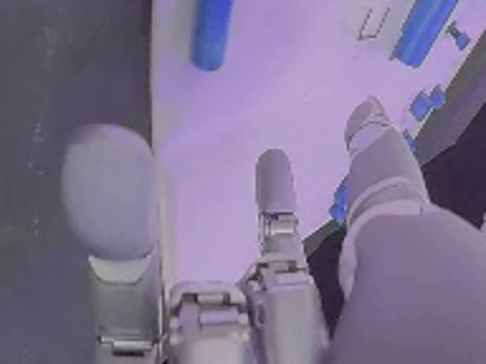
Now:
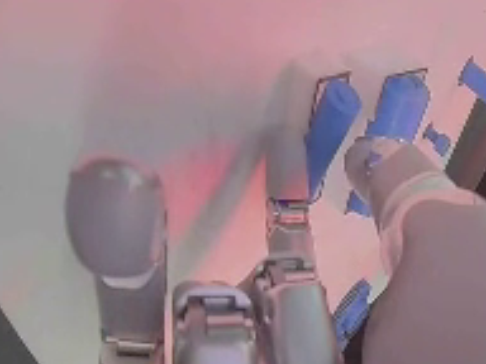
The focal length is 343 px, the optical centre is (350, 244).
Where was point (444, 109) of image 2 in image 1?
[467, 13]
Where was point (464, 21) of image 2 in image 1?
out of view
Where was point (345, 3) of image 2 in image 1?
out of view
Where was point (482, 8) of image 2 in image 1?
out of view
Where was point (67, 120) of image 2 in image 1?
out of view
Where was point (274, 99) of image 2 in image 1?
out of view
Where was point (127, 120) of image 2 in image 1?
out of view
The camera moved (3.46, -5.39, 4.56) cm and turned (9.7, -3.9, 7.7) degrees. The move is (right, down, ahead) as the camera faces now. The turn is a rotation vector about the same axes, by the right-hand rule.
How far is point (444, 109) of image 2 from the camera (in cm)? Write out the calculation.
Same point in image 1: (467, 13)
Lens distortion: too large to triangulate
Depth: about 25.8 cm
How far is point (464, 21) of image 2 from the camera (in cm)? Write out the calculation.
Same point in image 1: out of view, so can't triangulate
Depth: about 20.3 cm
